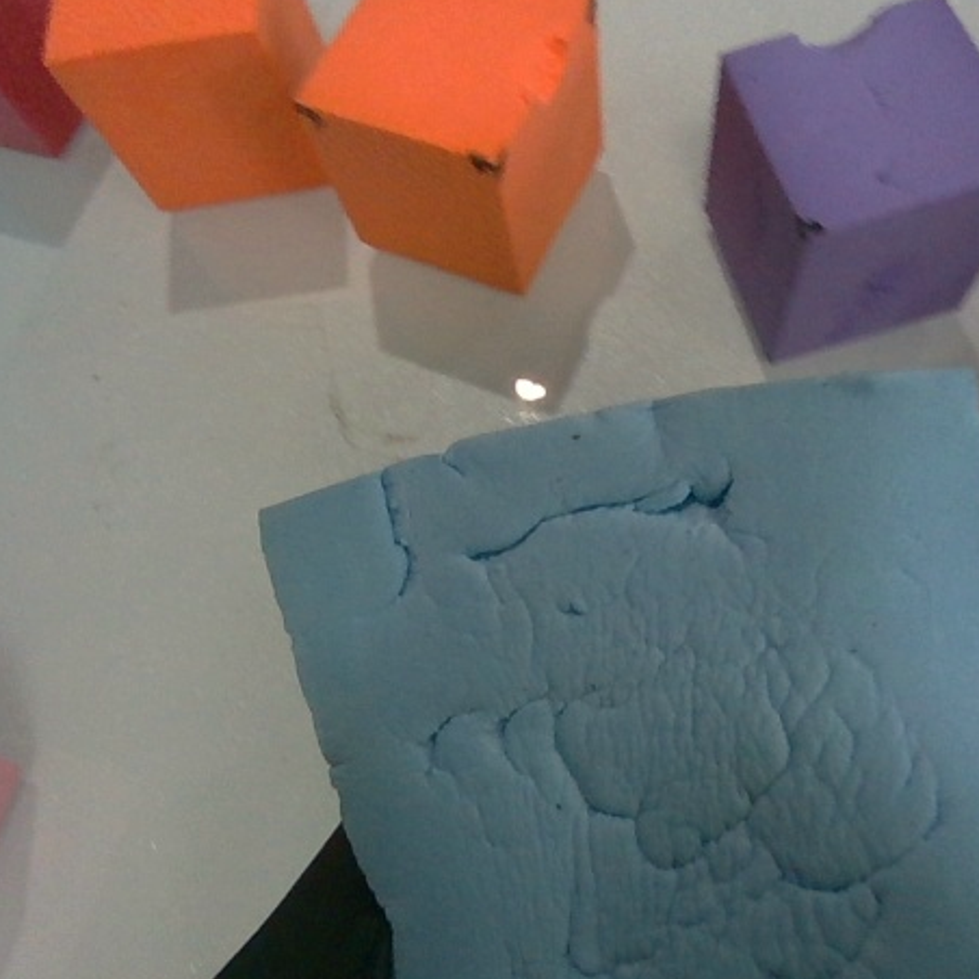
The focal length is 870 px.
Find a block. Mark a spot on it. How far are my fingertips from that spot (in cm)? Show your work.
Where the fingertips would meet: at (615, 713), depth ≈ 10.0 cm
Block: at (876, 161), depth ≈ 20.1 cm
Ahead = object depth − fingertip depth = 20.1 − 10.0 = 10.1 cm
Right of the fingertips ≈ 6.9 cm
Down from the fingertips ≈ -10.7 cm
Straight-line distance = √(ahead² + right² + down²) = √(10.1² + 6.9² + (-10.7)²) = 16.3 cm
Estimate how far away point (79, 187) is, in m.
0.31
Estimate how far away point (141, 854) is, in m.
0.23
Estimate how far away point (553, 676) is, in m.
0.07
